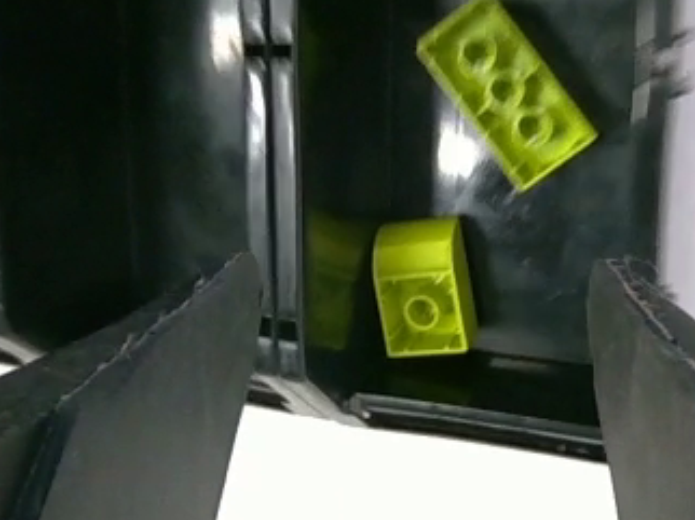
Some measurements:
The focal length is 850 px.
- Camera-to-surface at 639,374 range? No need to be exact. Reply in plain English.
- The distance between the lens and the surface at 639,374 is 4 in.
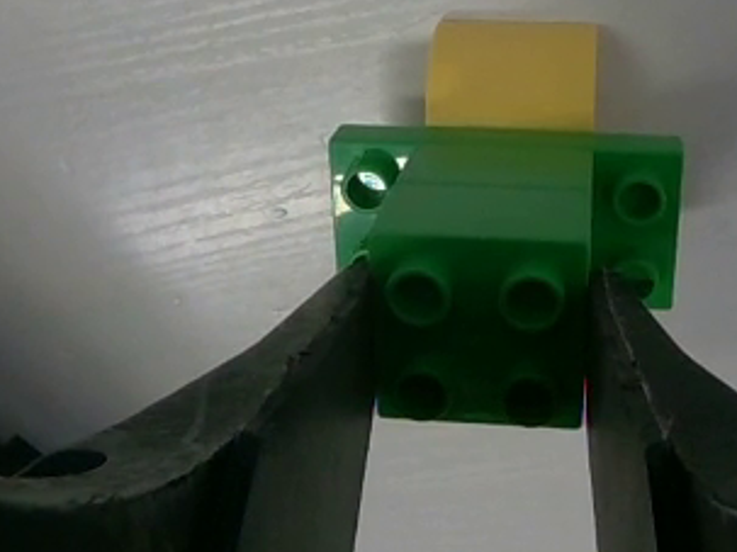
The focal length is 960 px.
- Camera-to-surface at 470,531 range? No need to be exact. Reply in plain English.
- The distance between the lens and the surface at 470,531 is 10 in.
